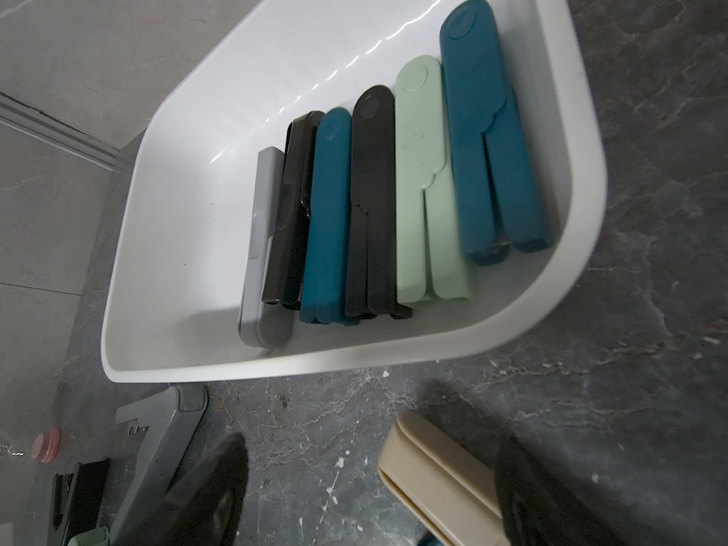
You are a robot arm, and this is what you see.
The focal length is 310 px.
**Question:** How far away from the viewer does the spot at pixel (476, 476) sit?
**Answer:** 13 centimetres.

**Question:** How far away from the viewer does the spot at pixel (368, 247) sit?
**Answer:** 17 centimetres.

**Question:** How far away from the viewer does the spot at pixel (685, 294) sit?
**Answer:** 12 centimetres.

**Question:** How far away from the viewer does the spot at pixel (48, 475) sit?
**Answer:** 46 centimetres.

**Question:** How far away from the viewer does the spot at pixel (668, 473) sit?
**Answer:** 11 centimetres.

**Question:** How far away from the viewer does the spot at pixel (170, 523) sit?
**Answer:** 6 centimetres.

